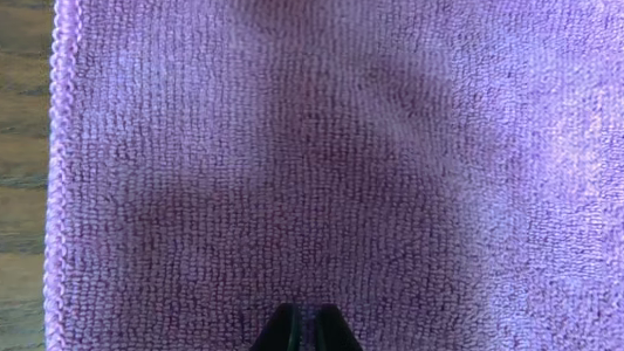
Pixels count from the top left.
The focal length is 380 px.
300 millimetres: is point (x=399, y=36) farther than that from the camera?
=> No
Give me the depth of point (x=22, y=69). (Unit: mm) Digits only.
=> 91
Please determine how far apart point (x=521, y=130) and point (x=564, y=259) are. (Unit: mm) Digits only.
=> 39
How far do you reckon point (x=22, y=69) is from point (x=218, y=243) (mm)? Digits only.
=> 64
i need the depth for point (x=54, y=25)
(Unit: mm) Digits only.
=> 93
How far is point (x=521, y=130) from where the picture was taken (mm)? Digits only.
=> 109
